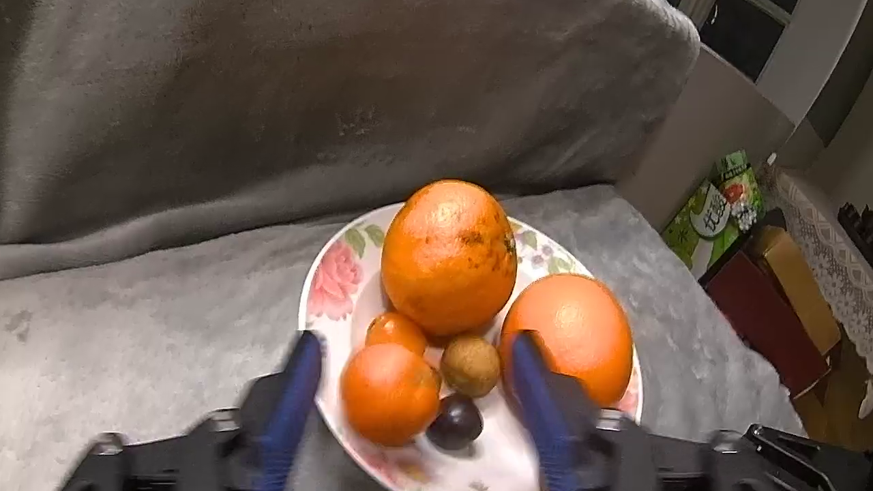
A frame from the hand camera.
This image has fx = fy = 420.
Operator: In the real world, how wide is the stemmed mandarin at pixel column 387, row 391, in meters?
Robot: 0.034 meters.
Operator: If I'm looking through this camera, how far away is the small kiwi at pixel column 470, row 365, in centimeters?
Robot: 17.9 centimeters.
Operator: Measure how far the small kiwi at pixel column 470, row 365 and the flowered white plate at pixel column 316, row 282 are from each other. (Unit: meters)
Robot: 0.078 meters.
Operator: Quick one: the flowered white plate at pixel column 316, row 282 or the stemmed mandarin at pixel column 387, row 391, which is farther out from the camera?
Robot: The flowered white plate.
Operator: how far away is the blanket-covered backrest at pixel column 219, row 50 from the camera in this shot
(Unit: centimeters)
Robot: 14.7 centimeters.
